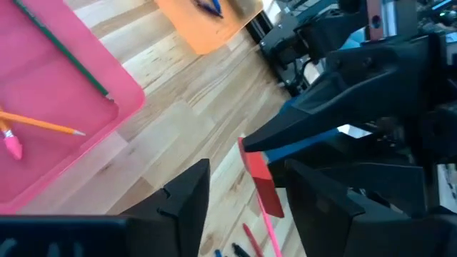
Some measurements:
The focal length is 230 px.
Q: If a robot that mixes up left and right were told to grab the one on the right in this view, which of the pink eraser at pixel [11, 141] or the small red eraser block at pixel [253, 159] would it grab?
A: the pink eraser
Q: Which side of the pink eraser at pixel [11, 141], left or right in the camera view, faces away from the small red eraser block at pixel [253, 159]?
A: left
